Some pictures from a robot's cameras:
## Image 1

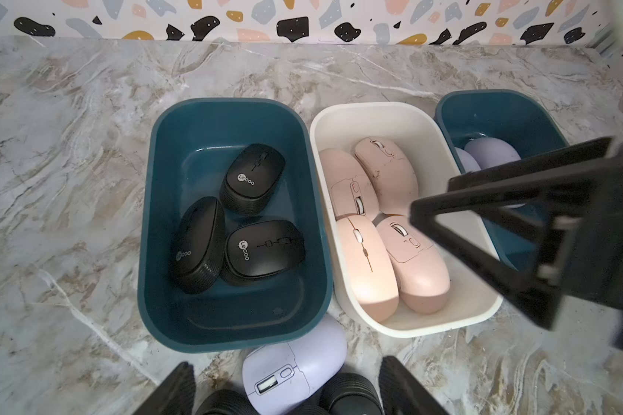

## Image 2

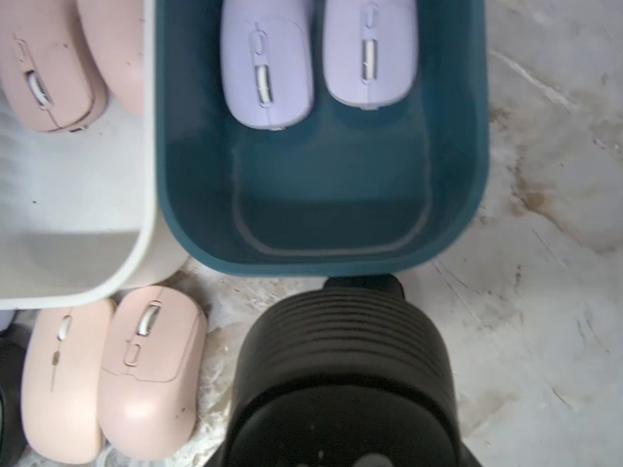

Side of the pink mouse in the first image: right.
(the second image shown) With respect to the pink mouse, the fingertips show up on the right side of the frame.
